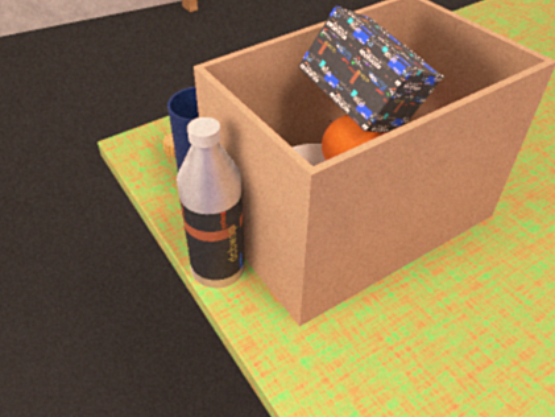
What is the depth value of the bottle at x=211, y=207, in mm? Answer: Approximately 522 millimetres.
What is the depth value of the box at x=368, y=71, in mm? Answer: Approximately 520 millimetres.
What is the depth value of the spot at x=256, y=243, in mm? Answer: Approximately 594 millimetres.
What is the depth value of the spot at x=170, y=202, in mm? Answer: Approximately 713 millimetres.
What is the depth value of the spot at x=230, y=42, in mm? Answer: Approximately 2656 millimetres.
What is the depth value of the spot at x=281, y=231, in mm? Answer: Approximately 522 millimetres.
